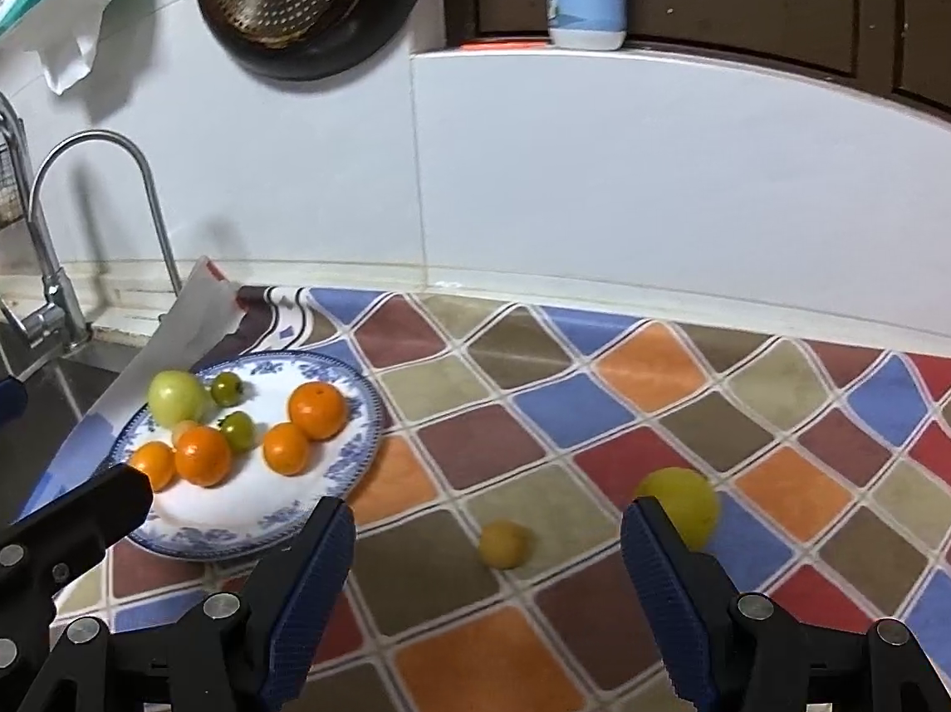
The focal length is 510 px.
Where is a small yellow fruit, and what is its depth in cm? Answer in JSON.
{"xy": [505, 544], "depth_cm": 25.4}
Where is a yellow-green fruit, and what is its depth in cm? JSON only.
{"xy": [685, 501], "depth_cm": 24.3}
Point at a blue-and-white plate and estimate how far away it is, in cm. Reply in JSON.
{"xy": [361, 450], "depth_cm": 32.6}
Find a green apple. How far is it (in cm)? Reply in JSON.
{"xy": [174, 396], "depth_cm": 33.4}
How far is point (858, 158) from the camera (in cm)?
29.4
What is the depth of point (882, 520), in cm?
25.8
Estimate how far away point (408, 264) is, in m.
0.45
